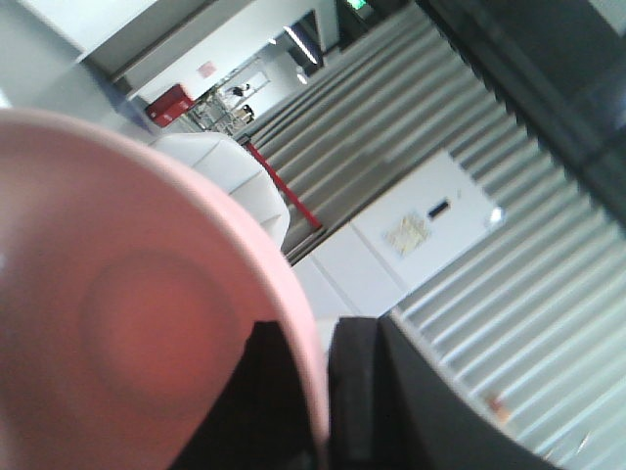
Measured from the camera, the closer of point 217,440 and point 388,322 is point 217,440.
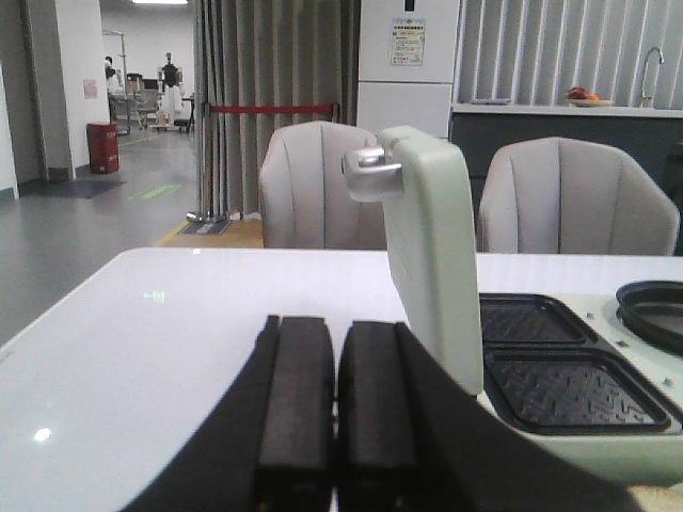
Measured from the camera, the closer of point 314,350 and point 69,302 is point 314,350.
